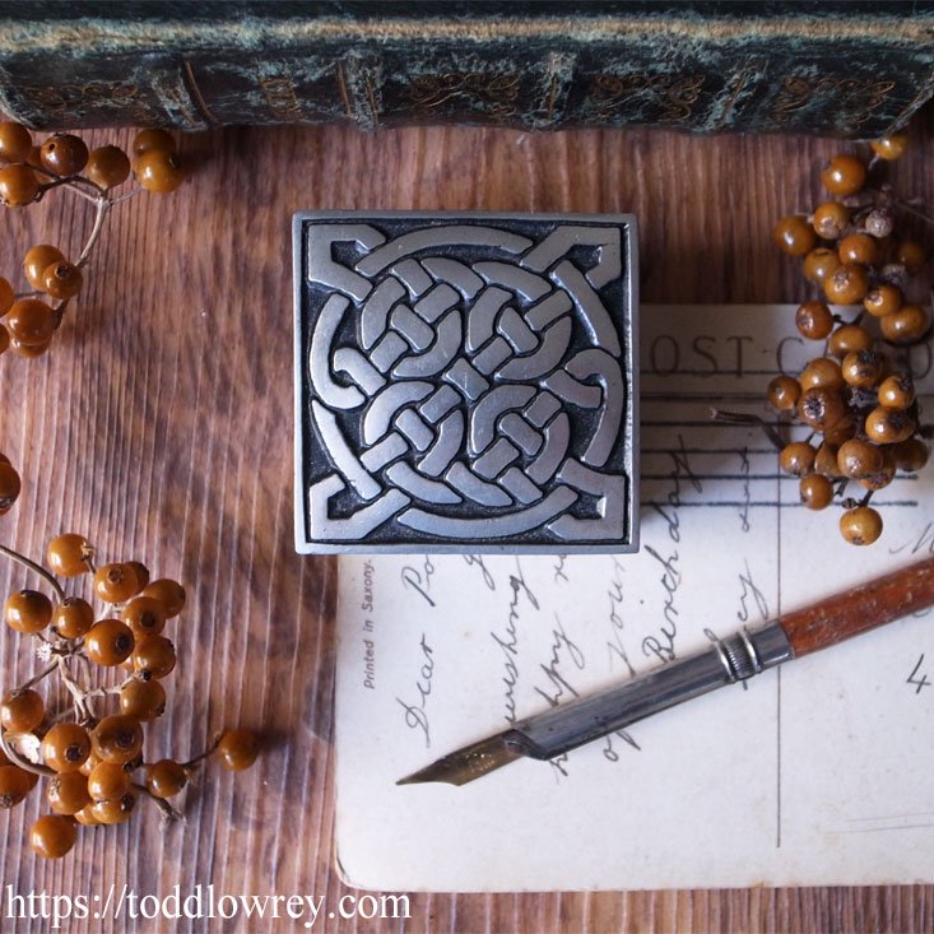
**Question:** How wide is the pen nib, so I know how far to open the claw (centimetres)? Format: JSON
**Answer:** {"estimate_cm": 0.5}

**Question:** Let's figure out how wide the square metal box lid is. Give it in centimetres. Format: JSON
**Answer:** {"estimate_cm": 5.5}

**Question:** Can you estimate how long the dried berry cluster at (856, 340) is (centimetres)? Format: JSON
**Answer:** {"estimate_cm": 6.2}

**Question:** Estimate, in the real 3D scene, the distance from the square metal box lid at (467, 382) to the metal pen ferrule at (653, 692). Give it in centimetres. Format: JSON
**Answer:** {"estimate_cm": 5.9}

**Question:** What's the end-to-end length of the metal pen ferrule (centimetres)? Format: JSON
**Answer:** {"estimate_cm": 4.7}

